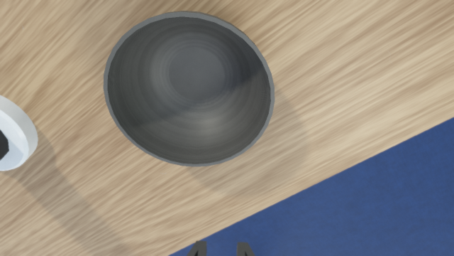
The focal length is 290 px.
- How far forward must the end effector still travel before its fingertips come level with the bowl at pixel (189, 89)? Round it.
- About 7 inches.
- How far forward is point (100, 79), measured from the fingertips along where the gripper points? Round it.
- 7 inches along the approach axis.
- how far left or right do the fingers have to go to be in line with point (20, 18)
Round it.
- It comes to 7 inches left.
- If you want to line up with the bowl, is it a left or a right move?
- The answer is left.
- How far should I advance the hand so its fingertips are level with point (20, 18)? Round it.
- 7 inches forward.
